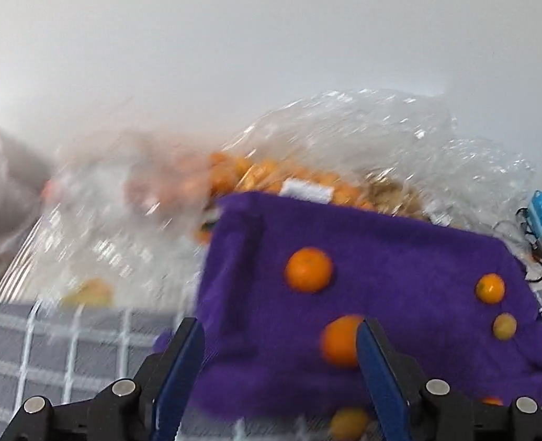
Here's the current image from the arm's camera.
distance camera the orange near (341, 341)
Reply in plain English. The distance from the camera to the orange near (341, 341) is 0.213 m.
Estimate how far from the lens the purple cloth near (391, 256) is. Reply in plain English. From where the picture was taken, the purple cloth near (391, 256) is about 0.335 m away.
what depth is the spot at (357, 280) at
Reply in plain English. The spot at (357, 280) is at a depth of 0.300 m.
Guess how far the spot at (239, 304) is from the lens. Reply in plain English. From the lens, the spot at (239, 304) is about 0.244 m away.
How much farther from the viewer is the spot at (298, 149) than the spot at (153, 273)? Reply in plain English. The camera's distance to the spot at (298, 149) is greater than its distance to the spot at (153, 273) by 0.118 m.
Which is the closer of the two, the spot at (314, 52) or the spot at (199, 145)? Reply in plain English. When the spot at (314, 52) and the spot at (199, 145) are compared by distance to the camera, the closer is the spot at (314, 52).
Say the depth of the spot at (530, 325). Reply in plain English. The spot at (530, 325) sits 0.246 m from the camera.
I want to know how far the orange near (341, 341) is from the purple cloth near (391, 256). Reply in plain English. The Euclidean distance from the orange near (341, 341) to the purple cloth near (391, 256) measures 0.154 m.
